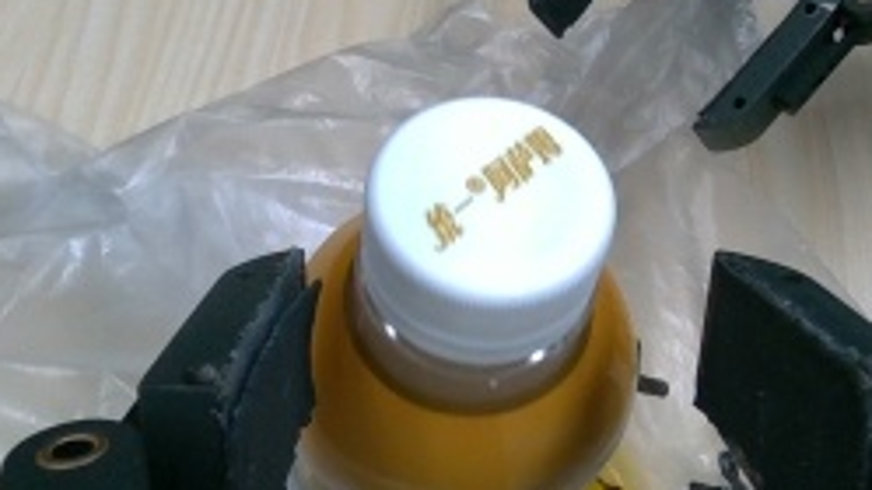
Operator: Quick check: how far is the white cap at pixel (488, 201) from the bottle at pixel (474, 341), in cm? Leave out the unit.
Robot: 1.7
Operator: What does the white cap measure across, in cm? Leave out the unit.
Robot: 2.7
